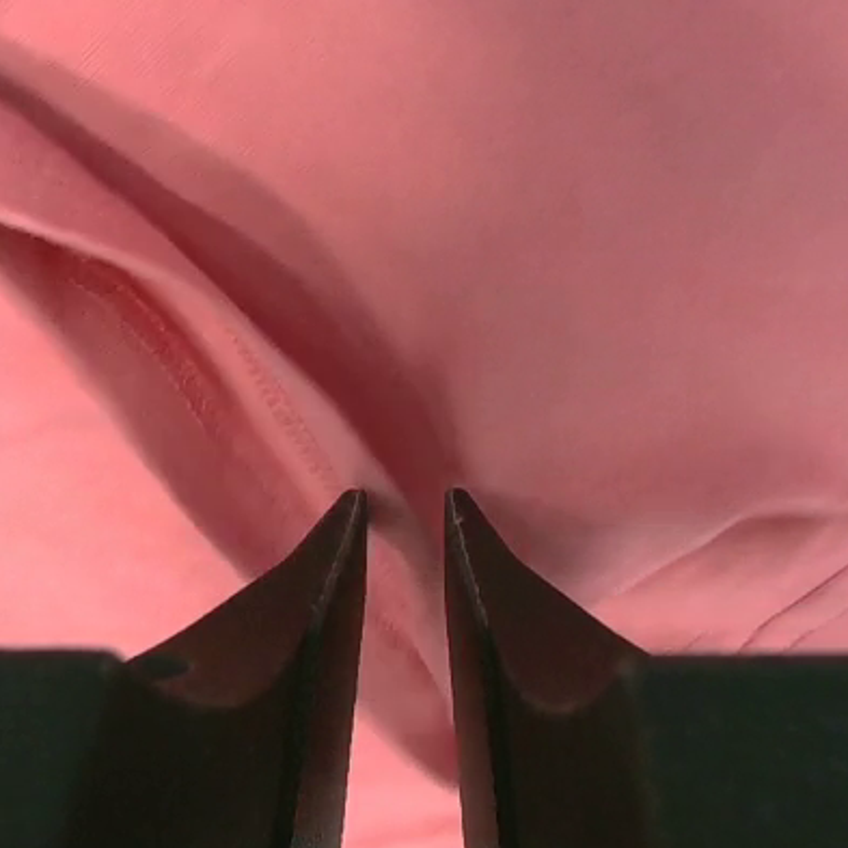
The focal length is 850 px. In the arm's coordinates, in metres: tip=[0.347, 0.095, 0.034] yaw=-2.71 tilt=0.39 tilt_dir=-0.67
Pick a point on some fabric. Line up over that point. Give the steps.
Fabric: at (648, 206)
Going straight down, the gripper lands at: (407, 494)
Gap right in the image ≈ 0.035 m
Gap up in the image ≈ 0.052 m
Image right, in the arm's axes = (cos(yaw), sin(yaw)) = (cos(-2.71), sin(-2.71)) = (-0.908, -0.418)
Image up, in the arm's axes = (-sin(yaw), cos(yaw)) = (0.418, -0.908)
Move = gap right × image right + gap up × image up = 0.035 × (-0.908, -0.418) + 0.052 × (0.418, -0.908) = (-0.010, -0.062) m
Goal = tip + move = (0.347, 0.095) + (-0.010, -0.062) = (0.337, 0.033) m
Distance to move = √((-0.010)² + (-0.062)²) = 0.063 m
Lined up already (within 0.02 m)? 0.063 ≥ 0.02, so no
